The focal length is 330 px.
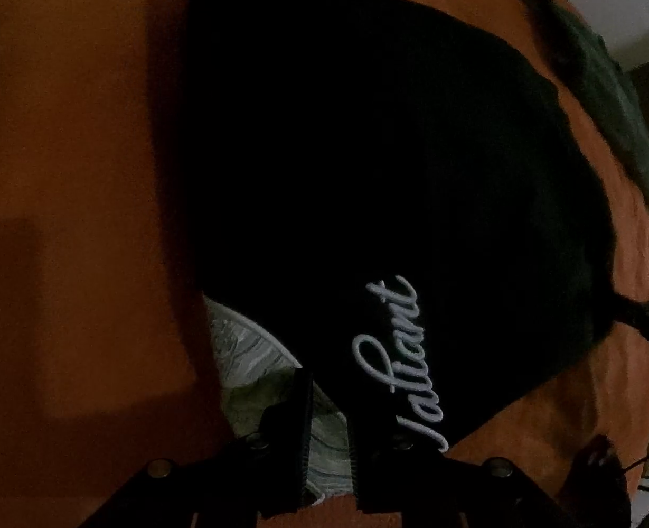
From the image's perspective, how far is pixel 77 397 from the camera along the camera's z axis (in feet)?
0.321

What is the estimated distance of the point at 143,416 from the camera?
10.9 cm

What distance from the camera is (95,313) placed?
0.354 feet

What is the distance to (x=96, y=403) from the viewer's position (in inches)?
3.99

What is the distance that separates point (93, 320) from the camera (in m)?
0.107

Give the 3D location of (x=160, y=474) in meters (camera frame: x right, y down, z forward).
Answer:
(-0.044, 0.054, 0.064)

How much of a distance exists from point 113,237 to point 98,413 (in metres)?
0.074

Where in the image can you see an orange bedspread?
[40, 147]

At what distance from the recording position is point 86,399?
0.099m

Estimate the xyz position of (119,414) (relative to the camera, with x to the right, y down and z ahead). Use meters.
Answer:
(-0.086, 0.060, 0.105)

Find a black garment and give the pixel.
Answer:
(384, 173)

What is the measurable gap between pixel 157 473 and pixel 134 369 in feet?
0.193

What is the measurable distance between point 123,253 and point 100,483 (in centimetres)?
10.5

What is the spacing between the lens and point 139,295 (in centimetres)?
11.8

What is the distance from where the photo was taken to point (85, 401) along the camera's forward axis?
0.326 feet

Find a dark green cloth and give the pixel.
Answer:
(611, 89)

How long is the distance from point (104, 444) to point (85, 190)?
0.110 meters
